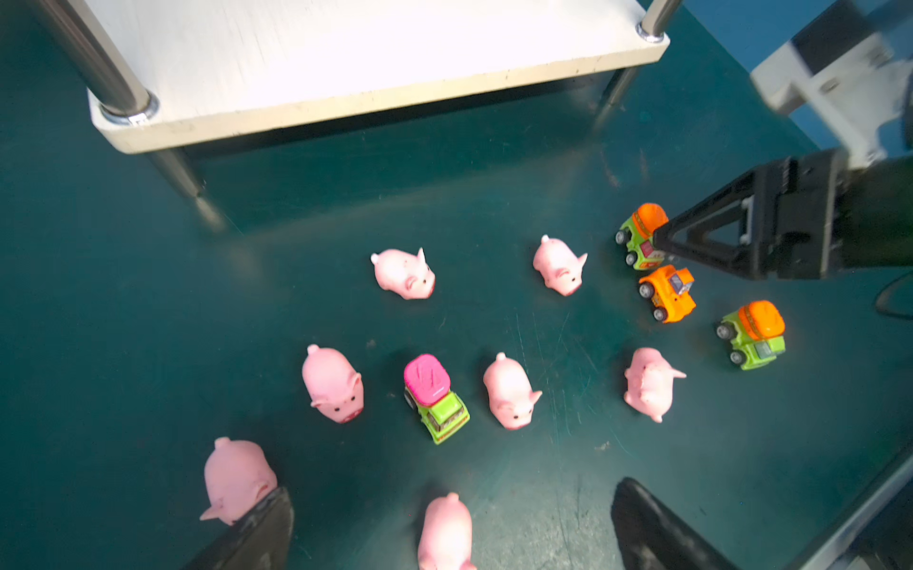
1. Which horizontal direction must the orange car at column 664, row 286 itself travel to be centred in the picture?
left
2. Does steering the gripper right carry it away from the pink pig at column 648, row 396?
No
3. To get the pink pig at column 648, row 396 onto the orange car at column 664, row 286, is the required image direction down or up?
up
